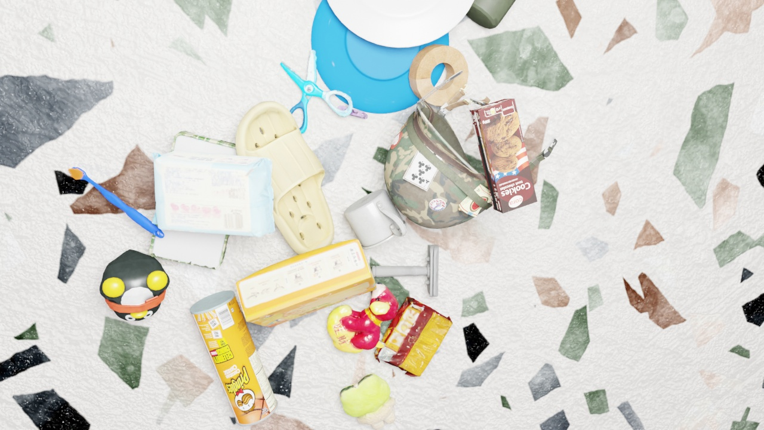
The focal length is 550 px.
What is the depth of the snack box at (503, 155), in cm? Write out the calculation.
Opposite edges: (492, 102), (516, 208)
True size across the view ≈ 14.4 cm
Size in the image = √((516 − 492)² + (208 − 102)²) = 109 px
Depth = focal length × true size / size in the image = 550 × 14.4 / 109 = 72.7 cm
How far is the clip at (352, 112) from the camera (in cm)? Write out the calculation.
Opposite edges: (335, 107), (367, 117)
True size across the view ≈ 5.5 cm
Size in the image = √((367 − 335)² + (117 − 107)²) = 34 px
Depth = focal length × true size / size in the image = 550 × 5.5 / 34 = 89.0 cm
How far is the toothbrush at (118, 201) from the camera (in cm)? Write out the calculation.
Opposite edges: (69, 168), (164, 235)
True size across the view ≈ 17.8 cm
Size in the image = √((164 − 69)² + (235 − 168)²) = 116 px
Depth = focal length × true size / size in the image = 550 × 17.8 / 116 = 84.4 cm
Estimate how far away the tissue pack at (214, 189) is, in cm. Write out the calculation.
Opposite edges: (154, 189), (273, 198)
True size across the view ≈ 17.4 cm
Size in the image = √((273 − 154)² + (198 − 189)²) = 119 px
Depth = focal length × true size / size in the image = 550 × 17.4 / 119 = 80.4 cm
